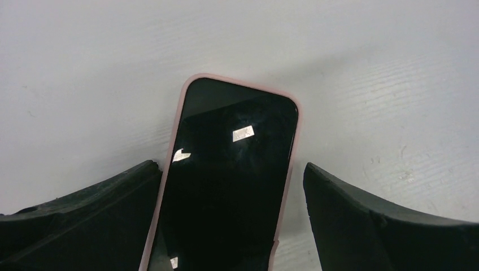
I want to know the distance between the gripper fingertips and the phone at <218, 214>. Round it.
3 cm.

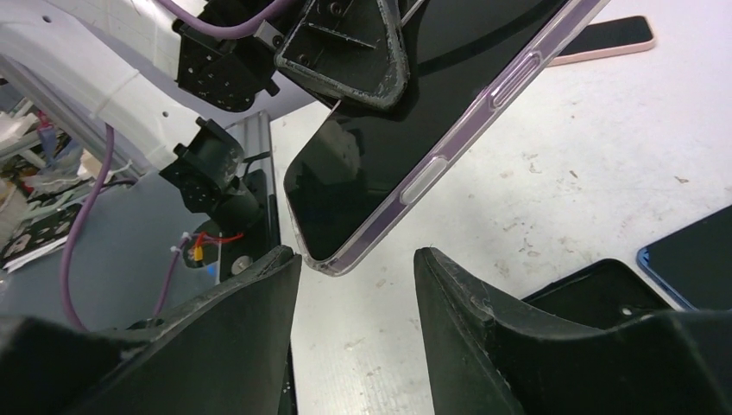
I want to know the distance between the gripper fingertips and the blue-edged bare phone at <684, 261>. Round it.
31 cm.

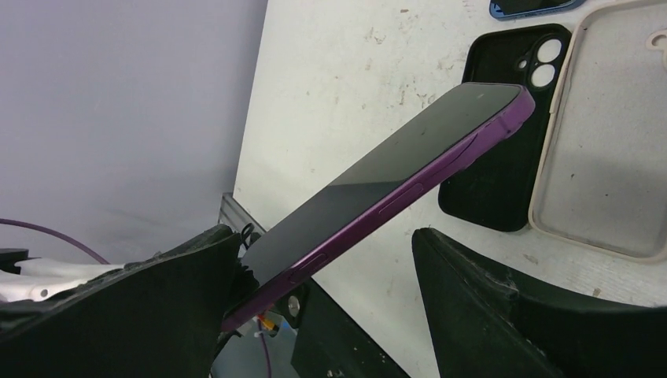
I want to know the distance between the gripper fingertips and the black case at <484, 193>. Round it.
18 cm.

